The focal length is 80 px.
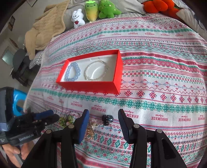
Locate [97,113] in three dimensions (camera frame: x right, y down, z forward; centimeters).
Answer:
(-1.5, 5.2, 17.7)

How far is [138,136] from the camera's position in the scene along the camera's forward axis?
0.06 m

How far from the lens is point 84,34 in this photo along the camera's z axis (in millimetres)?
346

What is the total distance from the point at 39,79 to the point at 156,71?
0.53 metres

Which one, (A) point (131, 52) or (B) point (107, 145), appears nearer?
(B) point (107, 145)

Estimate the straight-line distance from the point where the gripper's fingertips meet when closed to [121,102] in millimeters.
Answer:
56

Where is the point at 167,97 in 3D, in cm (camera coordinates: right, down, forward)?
(14.1, 1.4, 13.6)

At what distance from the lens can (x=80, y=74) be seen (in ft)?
0.68

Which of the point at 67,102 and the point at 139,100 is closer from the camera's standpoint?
the point at 139,100

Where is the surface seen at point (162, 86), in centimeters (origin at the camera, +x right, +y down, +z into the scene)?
(13.4, -1.0, 14.7)

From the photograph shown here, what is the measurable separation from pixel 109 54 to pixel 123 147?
0.699 ft

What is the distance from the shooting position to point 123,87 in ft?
0.61

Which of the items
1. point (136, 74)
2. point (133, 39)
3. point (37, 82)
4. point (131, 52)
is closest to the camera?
point (136, 74)

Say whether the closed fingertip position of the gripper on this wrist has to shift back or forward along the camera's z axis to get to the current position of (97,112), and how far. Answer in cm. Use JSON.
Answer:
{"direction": "forward", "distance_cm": 4.9}

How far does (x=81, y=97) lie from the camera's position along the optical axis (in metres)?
0.21

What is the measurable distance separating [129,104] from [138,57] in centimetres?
13.6

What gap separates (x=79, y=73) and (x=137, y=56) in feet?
0.56

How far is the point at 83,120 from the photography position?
0.292ft

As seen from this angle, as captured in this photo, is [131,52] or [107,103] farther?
[131,52]

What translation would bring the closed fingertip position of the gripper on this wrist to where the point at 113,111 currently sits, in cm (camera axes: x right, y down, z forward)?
(1.9, 0.6, 3.6)

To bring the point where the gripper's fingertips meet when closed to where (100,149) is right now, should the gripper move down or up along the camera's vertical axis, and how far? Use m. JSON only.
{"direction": "down", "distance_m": 0.086}

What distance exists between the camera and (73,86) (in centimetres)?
20.5

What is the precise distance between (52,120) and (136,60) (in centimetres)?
26.0

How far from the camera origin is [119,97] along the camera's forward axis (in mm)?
178

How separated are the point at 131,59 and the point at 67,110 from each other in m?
0.23

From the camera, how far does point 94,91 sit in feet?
0.68

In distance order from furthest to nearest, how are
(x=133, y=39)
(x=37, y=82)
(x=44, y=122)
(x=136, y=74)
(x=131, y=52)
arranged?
(x=37, y=82) → (x=133, y=39) → (x=131, y=52) → (x=136, y=74) → (x=44, y=122)
